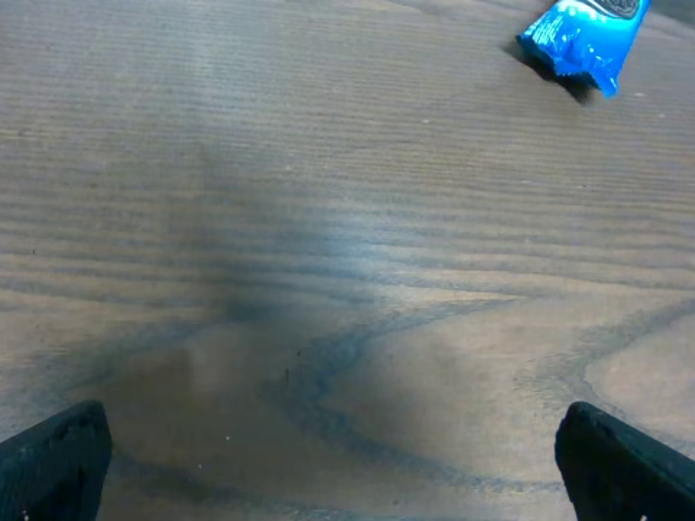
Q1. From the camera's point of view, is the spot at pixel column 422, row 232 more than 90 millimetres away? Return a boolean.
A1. true

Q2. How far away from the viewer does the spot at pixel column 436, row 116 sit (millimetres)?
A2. About 247 millimetres from the camera.

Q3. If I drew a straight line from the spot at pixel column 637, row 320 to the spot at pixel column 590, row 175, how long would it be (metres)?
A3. Just about 0.079 metres.

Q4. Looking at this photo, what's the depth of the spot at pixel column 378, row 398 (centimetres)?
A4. I'd say 17.9 centimetres.

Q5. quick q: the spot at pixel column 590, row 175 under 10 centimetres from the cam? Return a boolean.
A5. false

